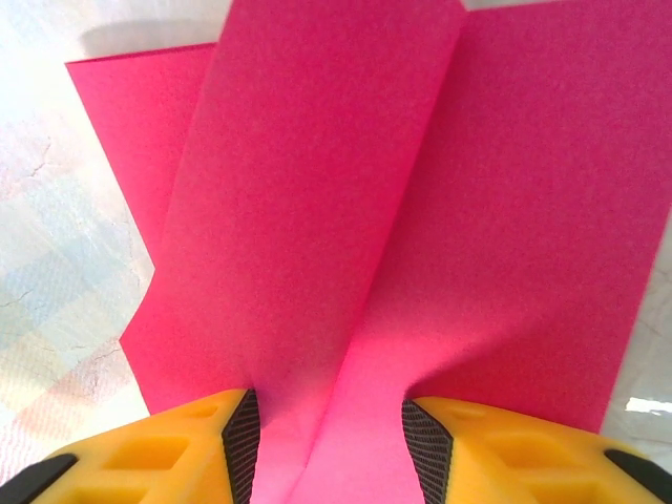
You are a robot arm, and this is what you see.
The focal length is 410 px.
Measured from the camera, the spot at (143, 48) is 70 millimetres away.
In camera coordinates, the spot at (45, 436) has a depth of 250 millimetres.
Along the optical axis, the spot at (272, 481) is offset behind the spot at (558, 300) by 53 millimetres.
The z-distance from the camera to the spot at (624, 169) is 50 millimetres.
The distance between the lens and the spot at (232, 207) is 71 millimetres.
